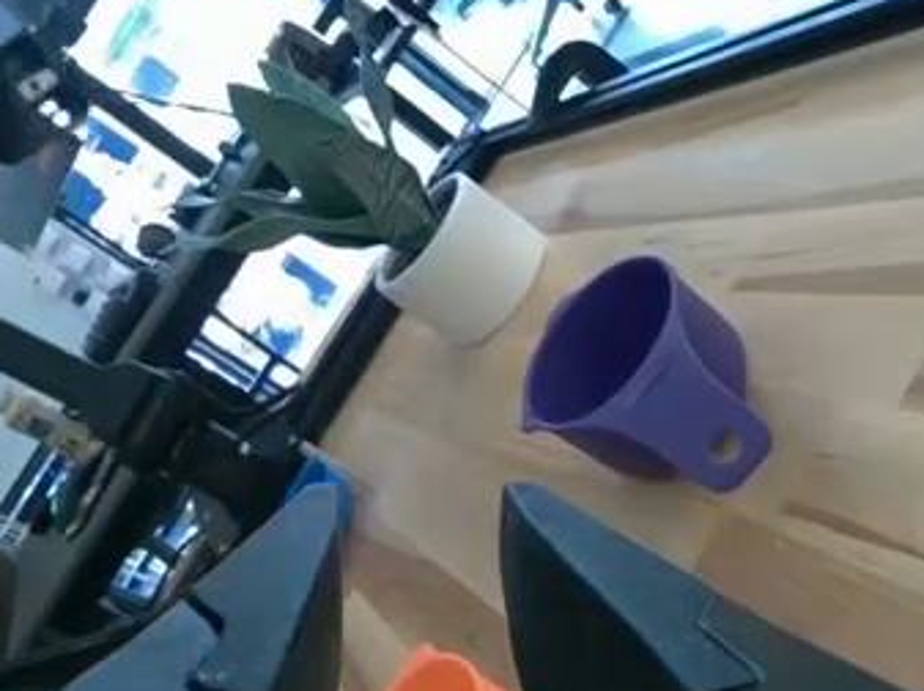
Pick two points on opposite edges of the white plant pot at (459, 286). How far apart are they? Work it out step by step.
Real size ≈ 9.2 cm
Opposite edges: (423, 322), (503, 207)
Size in pixels = √((503 − 423)² + (322 − 207)²) = 140 px
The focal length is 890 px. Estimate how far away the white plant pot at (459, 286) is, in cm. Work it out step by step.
Depth = focal length × real size ÷ size in pixels = 890 × 9.2 ÷ 140 = 58.5 cm
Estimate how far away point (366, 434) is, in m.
0.685
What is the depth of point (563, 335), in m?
0.401
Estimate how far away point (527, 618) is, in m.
0.093
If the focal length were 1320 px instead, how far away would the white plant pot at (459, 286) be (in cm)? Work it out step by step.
Depth = focal length × real size ÷ size in pixels = 1320 × 9.2 ÷ 140 = 86.7 cm
